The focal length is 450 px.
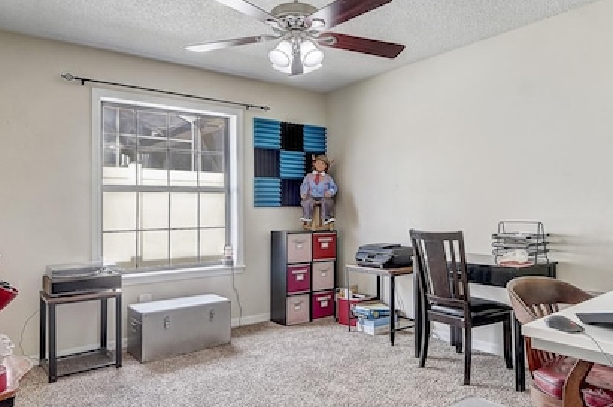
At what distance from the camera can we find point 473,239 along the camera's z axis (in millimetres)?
3753

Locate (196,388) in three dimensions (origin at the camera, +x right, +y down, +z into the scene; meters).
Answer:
(-0.72, 1.23, 3.06)

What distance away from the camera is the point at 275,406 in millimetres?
2733

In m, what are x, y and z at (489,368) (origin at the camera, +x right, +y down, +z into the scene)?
(1.35, 1.21, 3.17)

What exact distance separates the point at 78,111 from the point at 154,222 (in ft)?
3.84

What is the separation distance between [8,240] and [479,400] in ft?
11.7

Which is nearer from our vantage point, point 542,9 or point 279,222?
point 542,9

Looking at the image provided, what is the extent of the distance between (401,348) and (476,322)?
2.99ft

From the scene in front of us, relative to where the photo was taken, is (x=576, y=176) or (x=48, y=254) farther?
(x=48, y=254)

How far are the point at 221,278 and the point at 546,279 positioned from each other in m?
3.23

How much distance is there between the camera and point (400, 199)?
4.44 m

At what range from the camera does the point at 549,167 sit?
3.20 metres

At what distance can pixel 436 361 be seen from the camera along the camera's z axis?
336 centimetres

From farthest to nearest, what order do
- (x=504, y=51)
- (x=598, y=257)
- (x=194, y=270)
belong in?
(x=194, y=270), (x=504, y=51), (x=598, y=257)

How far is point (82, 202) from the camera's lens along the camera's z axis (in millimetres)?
3934

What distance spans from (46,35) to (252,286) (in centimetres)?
287

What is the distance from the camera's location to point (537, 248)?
10.3ft

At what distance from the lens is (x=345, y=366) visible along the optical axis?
336 centimetres

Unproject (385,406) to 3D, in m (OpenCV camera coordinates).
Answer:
(0.48, 1.22, 2.66)

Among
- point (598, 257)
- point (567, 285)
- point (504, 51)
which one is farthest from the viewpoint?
point (504, 51)

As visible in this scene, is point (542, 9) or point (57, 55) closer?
point (542, 9)

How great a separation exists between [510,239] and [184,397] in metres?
2.51

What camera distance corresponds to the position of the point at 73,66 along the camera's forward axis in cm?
390
